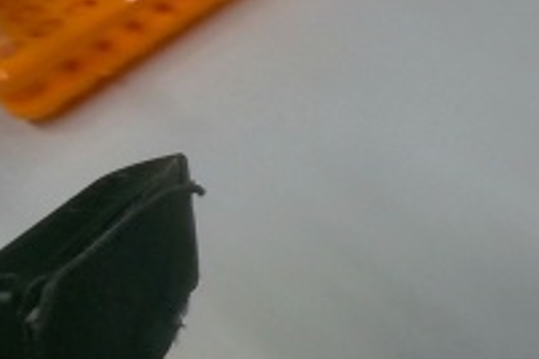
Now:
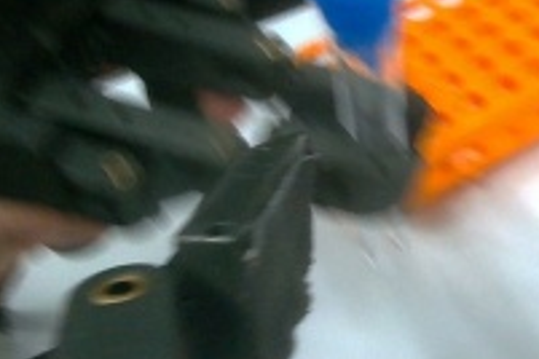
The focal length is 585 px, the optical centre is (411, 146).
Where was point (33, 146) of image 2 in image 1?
out of view
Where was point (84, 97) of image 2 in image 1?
out of view
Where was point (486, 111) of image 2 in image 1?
[98, 10]
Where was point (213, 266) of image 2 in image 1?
on the gripper
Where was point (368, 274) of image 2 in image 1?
[13, 180]
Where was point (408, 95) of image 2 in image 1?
moved
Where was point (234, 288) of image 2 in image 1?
on the gripper
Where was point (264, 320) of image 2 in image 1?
on the gripper
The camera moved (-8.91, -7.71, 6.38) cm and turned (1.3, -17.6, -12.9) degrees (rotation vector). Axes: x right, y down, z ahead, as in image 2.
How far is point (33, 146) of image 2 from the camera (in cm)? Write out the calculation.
In image 1: out of view, so can't triangulate
Depth by eye ≈ 11.9 cm
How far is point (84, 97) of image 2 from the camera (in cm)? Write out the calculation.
In image 1: out of view, so can't triangulate
Depth by eye ≈ 13.2 cm
